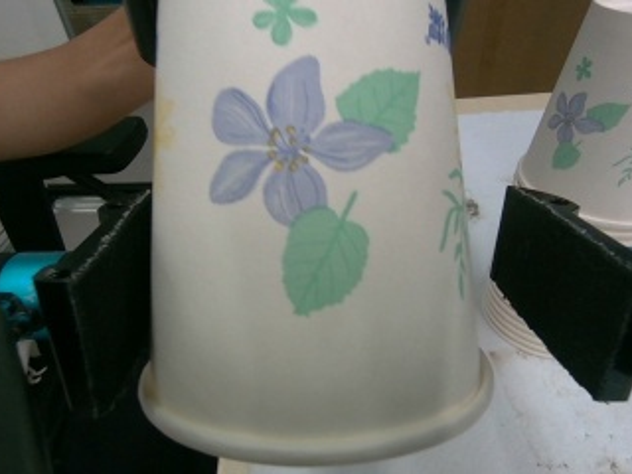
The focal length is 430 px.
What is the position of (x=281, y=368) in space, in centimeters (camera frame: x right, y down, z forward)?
(-0.6, 2.2, 7.3)

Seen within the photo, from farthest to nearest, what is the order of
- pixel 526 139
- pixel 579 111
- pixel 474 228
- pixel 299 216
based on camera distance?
pixel 526 139 > pixel 474 228 > pixel 579 111 > pixel 299 216

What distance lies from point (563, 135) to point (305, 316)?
171mm

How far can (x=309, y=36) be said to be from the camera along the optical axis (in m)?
0.069

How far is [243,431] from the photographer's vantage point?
73mm

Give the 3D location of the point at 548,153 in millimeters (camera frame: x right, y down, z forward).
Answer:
(106, -38, 200)

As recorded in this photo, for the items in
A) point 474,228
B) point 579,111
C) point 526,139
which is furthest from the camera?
point 526,139

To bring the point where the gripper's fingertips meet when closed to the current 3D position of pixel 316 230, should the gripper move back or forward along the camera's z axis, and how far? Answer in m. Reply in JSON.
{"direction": "back", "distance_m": 0.043}

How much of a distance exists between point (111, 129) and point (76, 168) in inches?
2.20

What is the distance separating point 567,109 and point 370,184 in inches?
6.27

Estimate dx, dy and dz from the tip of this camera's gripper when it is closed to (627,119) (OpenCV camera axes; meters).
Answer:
(0.116, -0.052, 0.057)

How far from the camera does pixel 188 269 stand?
0.248ft

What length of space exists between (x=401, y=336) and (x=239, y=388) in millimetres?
29

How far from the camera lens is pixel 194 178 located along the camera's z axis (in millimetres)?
73

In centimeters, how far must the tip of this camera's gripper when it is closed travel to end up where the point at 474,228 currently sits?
26.6

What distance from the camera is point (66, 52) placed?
0.323 meters

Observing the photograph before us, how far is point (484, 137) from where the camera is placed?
45.8 centimetres

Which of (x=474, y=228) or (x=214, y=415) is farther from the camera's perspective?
(x=474, y=228)

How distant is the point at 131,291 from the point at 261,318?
0.027 meters

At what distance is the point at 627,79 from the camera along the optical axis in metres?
0.164

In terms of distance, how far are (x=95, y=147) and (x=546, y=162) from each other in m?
0.376

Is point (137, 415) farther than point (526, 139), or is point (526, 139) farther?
point (526, 139)

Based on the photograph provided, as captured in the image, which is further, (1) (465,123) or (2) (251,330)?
(1) (465,123)

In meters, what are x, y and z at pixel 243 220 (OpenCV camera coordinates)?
(-0.012, -0.003, 0.071)

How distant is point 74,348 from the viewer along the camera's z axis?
0.216 ft

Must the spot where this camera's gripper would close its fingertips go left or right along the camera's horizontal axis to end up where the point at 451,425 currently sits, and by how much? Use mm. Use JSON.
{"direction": "right", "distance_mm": 20}

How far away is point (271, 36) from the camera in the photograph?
0.227 feet
